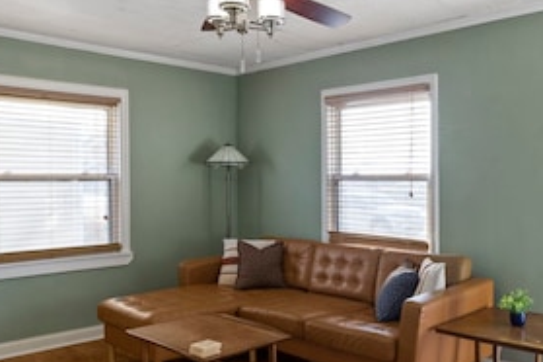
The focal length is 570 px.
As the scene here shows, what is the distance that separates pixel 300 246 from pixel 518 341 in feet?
7.62

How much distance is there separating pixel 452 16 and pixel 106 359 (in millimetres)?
3654

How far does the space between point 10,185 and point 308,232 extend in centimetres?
239

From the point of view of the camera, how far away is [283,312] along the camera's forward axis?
3942 mm

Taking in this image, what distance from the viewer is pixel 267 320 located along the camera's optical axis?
4009 mm

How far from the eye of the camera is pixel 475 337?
9.43ft

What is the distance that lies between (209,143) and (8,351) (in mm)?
2442

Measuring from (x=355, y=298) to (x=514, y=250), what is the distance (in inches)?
49.2

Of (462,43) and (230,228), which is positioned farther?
(230,228)

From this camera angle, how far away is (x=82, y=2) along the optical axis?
13.2 feet

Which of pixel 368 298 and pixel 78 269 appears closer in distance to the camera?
pixel 368 298

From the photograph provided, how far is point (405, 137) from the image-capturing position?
173 inches

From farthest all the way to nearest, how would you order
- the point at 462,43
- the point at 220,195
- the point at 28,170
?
the point at 220,195
the point at 28,170
the point at 462,43

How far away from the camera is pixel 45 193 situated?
5.02 meters

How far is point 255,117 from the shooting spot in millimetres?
5837

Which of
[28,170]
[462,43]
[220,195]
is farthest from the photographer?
[220,195]

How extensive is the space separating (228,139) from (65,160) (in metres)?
1.58

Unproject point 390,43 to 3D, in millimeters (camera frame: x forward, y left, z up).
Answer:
(4470, -966, 1096)

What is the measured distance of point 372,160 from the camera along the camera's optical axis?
15.3 feet

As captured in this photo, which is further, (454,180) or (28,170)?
(28,170)

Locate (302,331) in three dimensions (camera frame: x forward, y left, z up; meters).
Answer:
(3.74, -0.22, -0.99)

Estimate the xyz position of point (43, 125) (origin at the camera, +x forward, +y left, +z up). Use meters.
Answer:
(5.02, 1.77, 0.44)

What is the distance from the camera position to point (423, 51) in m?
4.22
